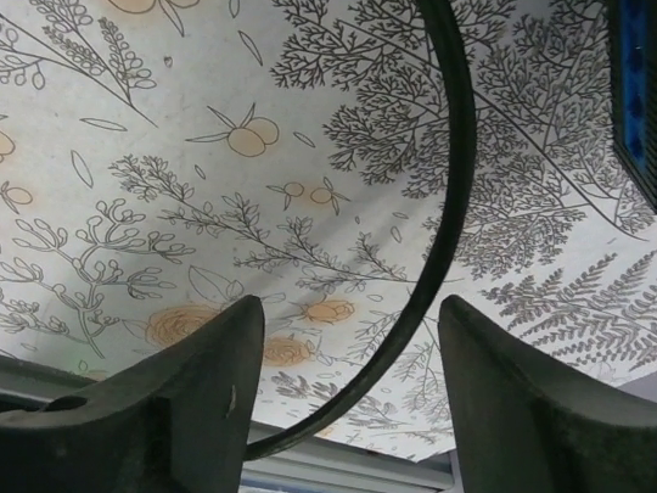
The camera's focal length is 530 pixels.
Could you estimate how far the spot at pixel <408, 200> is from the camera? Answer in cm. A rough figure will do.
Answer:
approximately 17 centimeters
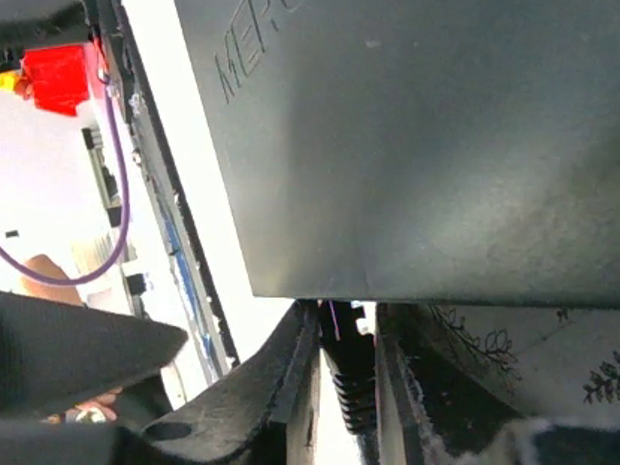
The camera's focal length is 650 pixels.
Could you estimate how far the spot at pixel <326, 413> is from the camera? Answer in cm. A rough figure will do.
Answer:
approximately 23 centimeters
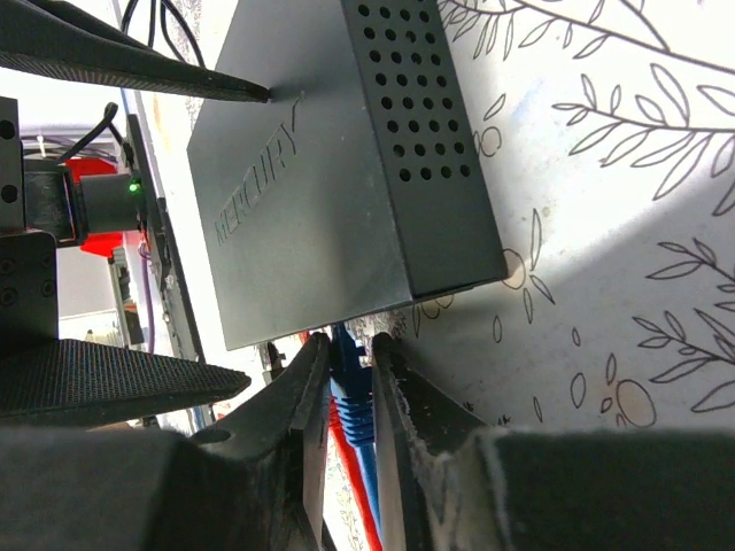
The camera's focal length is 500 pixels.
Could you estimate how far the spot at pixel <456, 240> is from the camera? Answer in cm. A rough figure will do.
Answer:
approximately 10 centimeters
